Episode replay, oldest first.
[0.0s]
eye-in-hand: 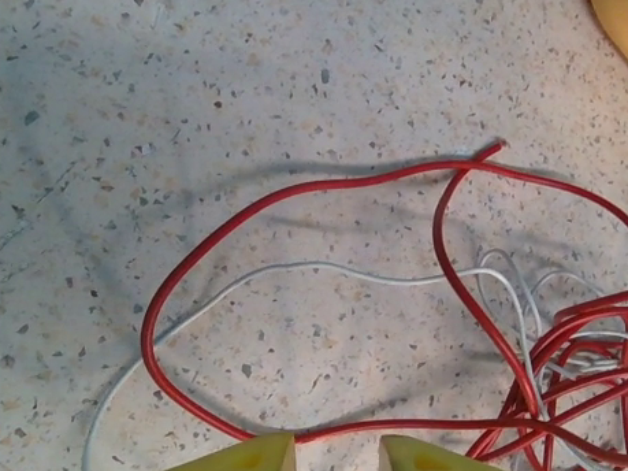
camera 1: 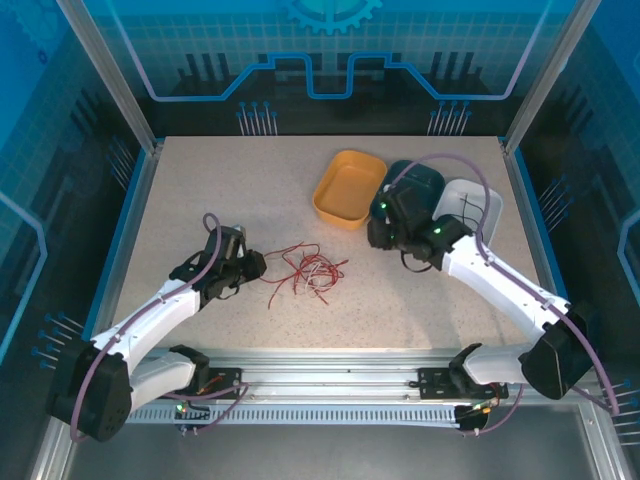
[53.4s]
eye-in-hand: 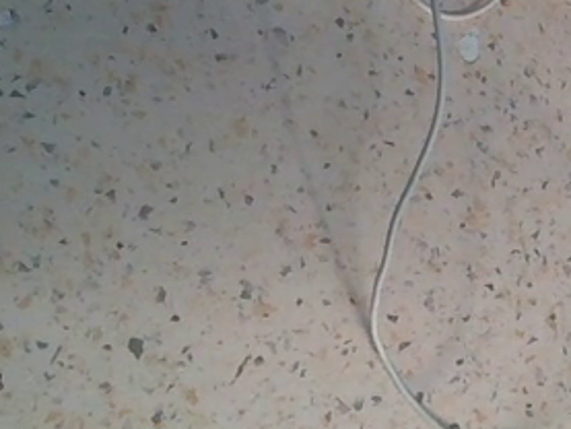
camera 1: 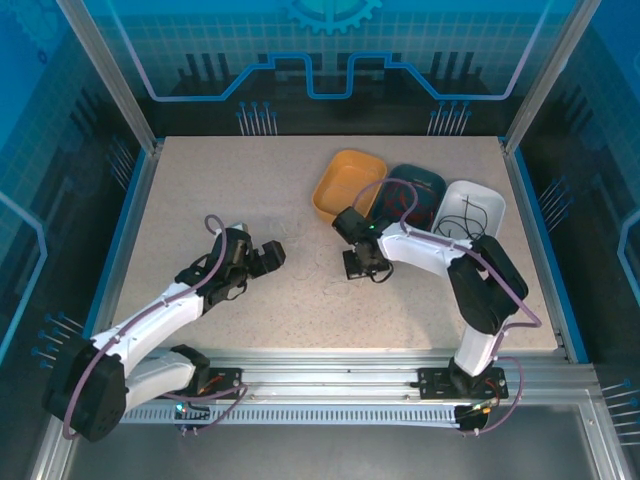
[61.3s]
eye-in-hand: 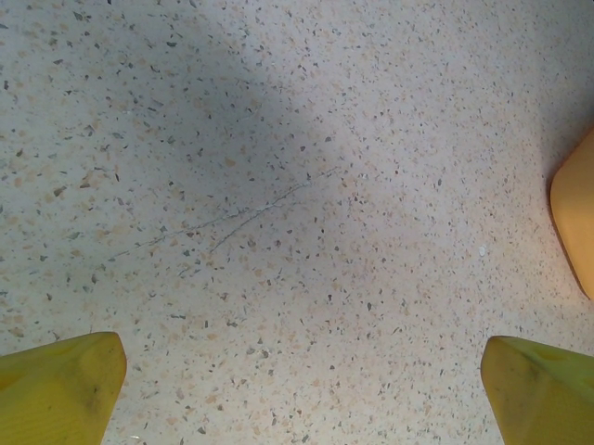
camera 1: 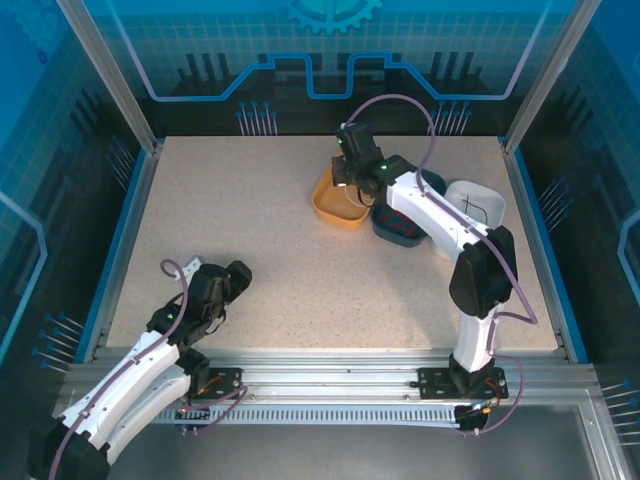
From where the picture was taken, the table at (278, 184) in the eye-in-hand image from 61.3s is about 18.3 cm away.
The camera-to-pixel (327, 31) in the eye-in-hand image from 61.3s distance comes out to 21.3 cm.
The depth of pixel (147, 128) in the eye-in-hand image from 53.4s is 18.1 cm.
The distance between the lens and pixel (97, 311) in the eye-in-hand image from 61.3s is 13.5 cm.
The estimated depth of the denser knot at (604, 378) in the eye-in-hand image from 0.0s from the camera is 18.9 cm.
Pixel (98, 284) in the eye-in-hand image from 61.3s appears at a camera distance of 13.7 cm.
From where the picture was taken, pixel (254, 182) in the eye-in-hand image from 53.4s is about 19.1 cm away.
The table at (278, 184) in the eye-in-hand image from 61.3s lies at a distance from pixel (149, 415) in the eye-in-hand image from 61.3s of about 11.5 cm.
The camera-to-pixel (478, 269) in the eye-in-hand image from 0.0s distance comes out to 20.6 cm.
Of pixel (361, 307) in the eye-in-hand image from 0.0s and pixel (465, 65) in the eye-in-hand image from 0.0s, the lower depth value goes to pixel (361, 307) in the eye-in-hand image from 0.0s.
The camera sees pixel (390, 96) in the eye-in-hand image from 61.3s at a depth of 23.4 cm.
